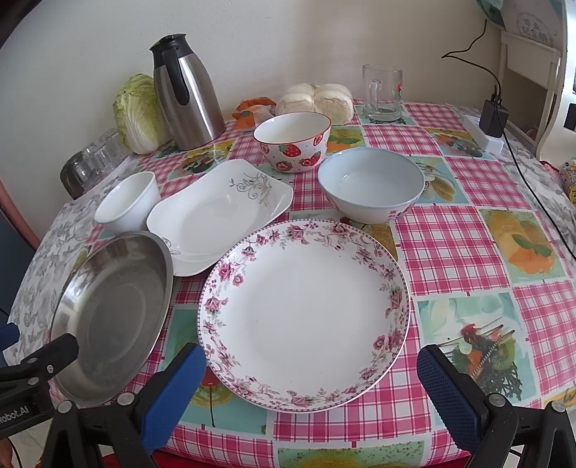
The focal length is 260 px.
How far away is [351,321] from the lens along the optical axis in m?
0.20

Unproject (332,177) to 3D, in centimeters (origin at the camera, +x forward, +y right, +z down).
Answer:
(28.5, 5.0, -6.6)

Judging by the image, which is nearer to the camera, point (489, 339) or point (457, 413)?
point (457, 413)

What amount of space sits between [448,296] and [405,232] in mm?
89

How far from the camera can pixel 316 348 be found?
7.50 inches

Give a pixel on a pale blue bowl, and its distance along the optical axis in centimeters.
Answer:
(370, 189), 28.2 centimeters

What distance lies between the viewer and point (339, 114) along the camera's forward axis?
443 millimetres

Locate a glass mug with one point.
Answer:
(381, 92)

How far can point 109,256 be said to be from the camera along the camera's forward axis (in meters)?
0.31

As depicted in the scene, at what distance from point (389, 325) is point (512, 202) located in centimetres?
28.9

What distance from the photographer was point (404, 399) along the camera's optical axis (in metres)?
0.15

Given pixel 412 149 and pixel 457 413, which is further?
pixel 412 149

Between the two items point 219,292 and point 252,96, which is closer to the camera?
point 219,292

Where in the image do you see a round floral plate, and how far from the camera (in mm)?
(304, 314), 213 mm

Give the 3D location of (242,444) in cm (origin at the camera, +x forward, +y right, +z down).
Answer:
(14.5, -4.0, 16.1)

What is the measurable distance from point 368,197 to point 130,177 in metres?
0.38

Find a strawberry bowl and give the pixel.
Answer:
(292, 142)

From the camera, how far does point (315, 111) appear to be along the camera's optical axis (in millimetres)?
445

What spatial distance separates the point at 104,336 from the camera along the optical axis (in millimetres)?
239

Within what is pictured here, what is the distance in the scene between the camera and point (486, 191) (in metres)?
0.29

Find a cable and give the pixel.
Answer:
(545, 211)

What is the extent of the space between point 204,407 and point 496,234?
0.37 meters
